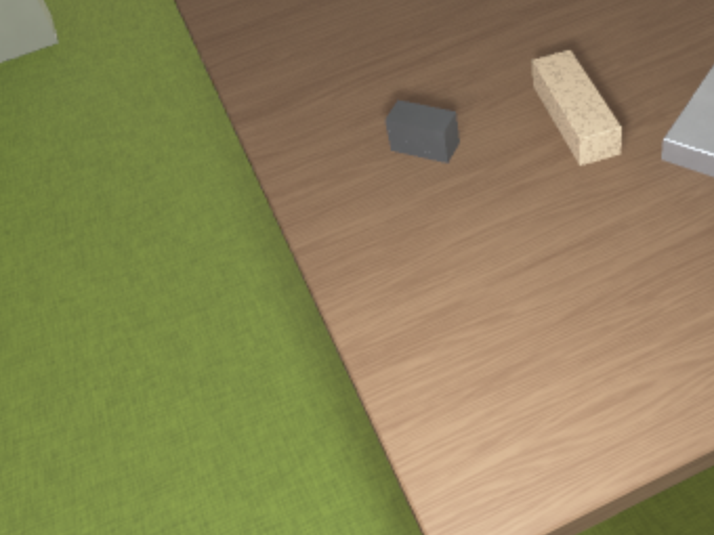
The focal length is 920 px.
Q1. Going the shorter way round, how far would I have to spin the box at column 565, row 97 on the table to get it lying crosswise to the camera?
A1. Roughly 77°.

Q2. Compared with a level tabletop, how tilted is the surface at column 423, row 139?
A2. Roughly 89°.

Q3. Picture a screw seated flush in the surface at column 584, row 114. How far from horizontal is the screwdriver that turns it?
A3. Roughly 90°.

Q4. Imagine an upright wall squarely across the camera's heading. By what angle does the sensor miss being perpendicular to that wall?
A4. Roughly 41°.

